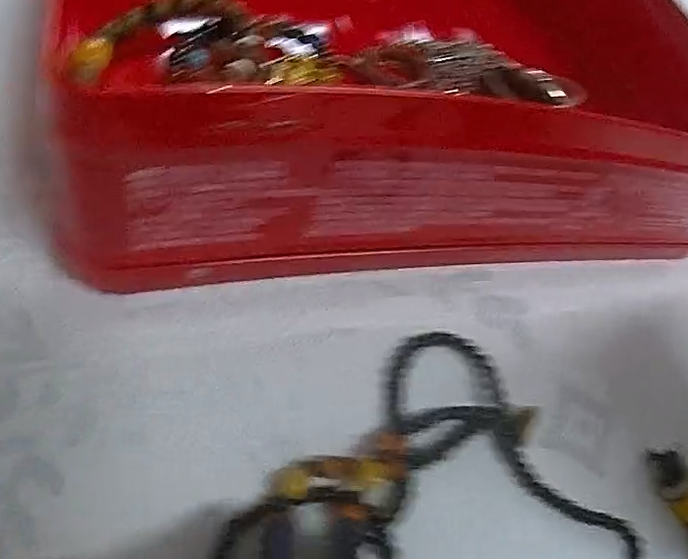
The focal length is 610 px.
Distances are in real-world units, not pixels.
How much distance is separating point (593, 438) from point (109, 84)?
7.62 inches

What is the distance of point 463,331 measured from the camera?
175mm

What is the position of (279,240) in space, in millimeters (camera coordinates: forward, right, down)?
(151, -16, -10)

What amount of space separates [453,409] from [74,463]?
98 mm

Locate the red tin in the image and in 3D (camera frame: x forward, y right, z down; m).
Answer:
(402, 217), at (0.156, 0.015, -0.016)

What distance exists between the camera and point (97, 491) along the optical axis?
123mm

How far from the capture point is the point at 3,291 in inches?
5.58

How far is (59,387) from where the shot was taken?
133mm

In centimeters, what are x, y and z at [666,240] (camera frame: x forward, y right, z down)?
(21.1, 12.4, -2.0)

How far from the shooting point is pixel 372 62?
0.227 meters

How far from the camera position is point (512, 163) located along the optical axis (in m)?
0.147

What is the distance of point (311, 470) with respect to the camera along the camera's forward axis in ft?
0.448

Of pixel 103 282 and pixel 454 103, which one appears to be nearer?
pixel 454 103

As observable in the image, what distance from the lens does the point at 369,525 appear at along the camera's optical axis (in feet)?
0.430

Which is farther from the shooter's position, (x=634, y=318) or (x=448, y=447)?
(x=634, y=318)

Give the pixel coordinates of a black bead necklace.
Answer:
(576, 514)

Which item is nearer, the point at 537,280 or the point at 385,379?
the point at 385,379

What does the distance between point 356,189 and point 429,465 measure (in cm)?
7.1

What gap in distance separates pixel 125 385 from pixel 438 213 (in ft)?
0.298
